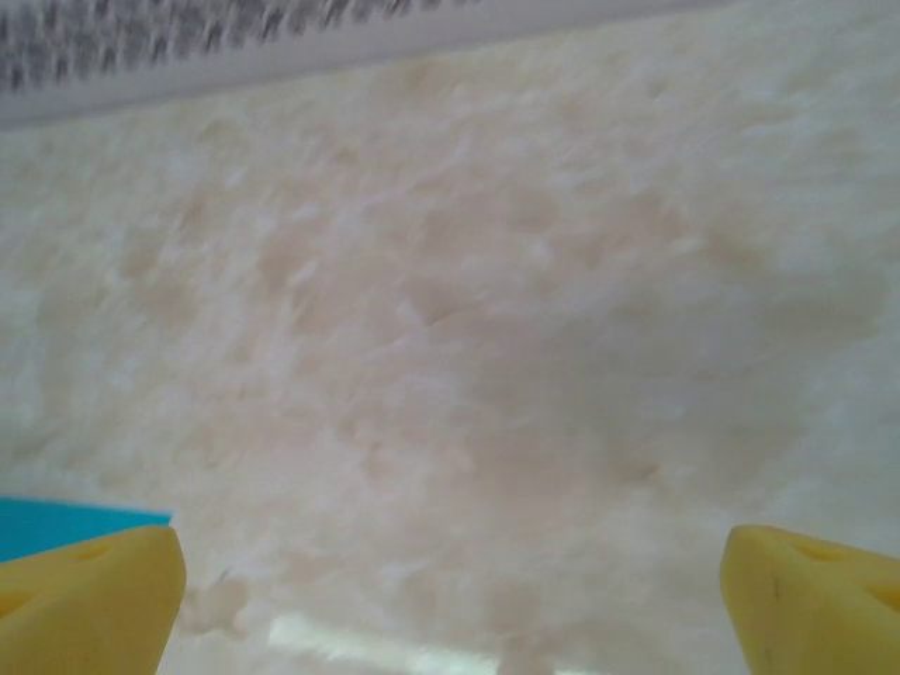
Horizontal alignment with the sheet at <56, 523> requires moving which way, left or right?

Left.

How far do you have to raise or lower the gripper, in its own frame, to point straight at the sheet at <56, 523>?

Down: 15.9 centimeters.

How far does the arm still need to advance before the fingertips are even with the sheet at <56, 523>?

Approx. 17.2 centimeters.

